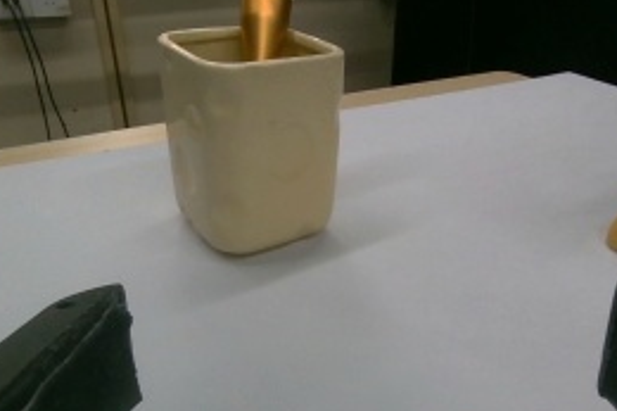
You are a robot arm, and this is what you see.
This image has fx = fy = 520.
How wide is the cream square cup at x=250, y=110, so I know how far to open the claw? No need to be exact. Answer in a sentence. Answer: The cream square cup at x=250, y=110 is roughly 9cm across.
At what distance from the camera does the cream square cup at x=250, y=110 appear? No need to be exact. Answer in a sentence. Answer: The distance from the camera to the cream square cup at x=250, y=110 is 24cm.
